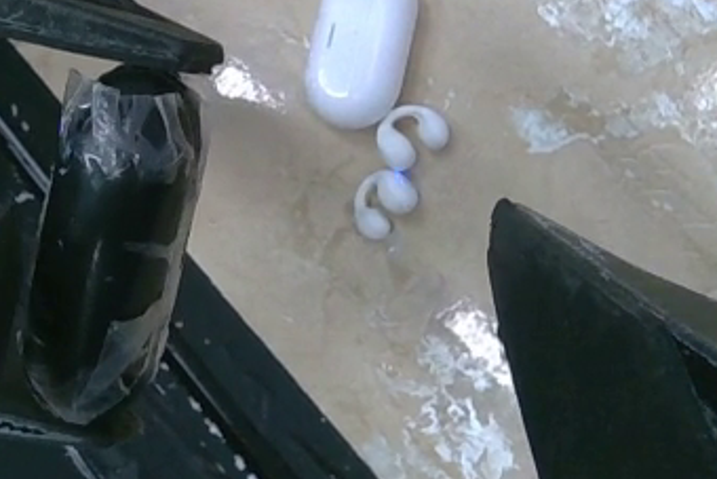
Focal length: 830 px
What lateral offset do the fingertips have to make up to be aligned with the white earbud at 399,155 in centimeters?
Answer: 5.5cm to the right
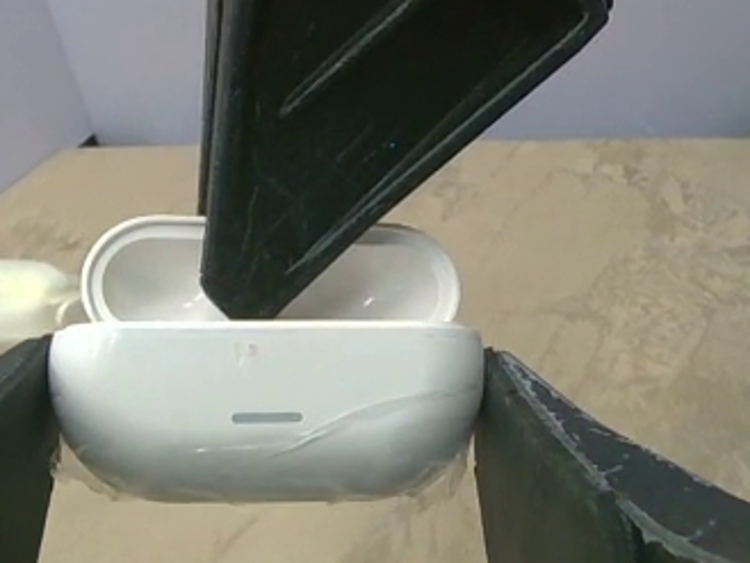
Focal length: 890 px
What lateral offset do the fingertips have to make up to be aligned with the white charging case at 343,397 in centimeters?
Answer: 1.2cm to the right
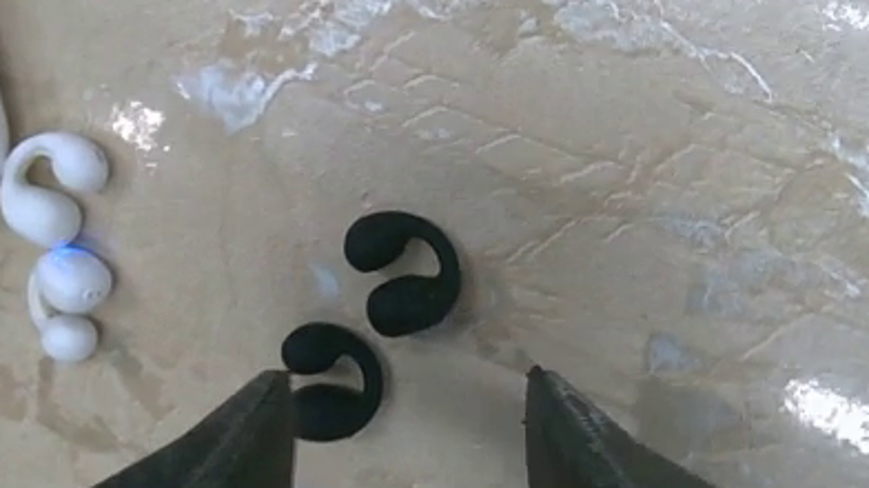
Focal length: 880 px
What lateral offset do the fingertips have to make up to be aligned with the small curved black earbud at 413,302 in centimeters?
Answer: 0.1cm to the right
